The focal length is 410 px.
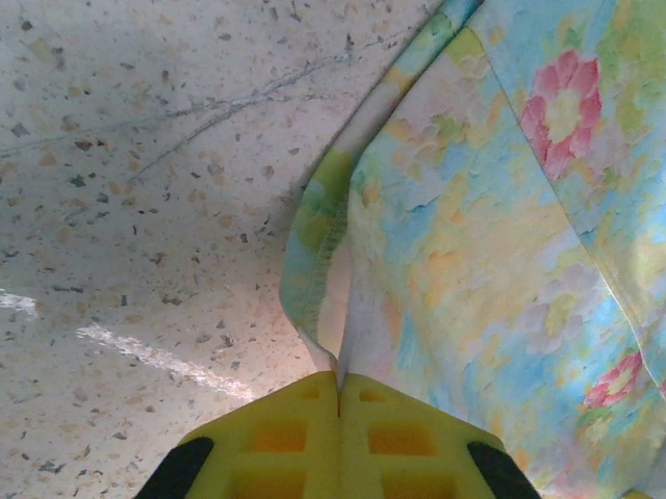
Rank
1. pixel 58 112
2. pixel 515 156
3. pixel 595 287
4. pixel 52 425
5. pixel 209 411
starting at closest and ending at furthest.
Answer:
1. pixel 58 112
2. pixel 52 425
3. pixel 209 411
4. pixel 515 156
5. pixel 595 287

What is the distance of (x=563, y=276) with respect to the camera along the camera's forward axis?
187 millimetres

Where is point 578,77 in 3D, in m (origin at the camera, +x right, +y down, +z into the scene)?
(0.091, -0.064, 0.149)

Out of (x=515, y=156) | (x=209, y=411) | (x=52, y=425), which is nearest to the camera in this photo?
(x=52, y=425)

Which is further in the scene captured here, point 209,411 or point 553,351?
point 553,351

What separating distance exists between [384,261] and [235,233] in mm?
50

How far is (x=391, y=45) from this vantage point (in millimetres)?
114

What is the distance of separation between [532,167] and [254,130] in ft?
0.35

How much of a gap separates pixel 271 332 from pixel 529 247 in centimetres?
11.3

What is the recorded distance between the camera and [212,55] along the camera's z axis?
95mm

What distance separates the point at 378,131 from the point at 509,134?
0.180ft

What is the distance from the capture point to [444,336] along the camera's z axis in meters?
0.16

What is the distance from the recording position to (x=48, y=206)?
0.295 ft

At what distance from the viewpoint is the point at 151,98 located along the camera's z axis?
0.09 m

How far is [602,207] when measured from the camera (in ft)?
0.60

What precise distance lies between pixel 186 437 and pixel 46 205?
6.2 cm

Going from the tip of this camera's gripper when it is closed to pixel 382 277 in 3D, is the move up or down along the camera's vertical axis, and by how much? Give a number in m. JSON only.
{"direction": "up", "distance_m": 0.025}

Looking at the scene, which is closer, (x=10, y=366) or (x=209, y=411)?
(x=10, y=366)

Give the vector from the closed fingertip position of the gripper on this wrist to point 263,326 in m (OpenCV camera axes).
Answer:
(-0.023, -0.010, 0.033)

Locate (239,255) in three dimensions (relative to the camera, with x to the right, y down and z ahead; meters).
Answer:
(-0.026, 0.002, 0.115)

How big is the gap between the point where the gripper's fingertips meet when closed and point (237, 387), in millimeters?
49

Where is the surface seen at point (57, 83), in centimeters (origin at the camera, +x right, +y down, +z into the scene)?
(-5.7, -3.4, 8.3)

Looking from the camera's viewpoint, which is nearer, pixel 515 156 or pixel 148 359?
pixel 148 359

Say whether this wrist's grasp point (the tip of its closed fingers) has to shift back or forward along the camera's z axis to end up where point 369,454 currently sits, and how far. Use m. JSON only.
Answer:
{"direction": "back", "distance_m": 0.034}

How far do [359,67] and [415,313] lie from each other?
0.282 feet

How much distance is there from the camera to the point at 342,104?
0.11 meters

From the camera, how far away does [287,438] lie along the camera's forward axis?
7.2 cm
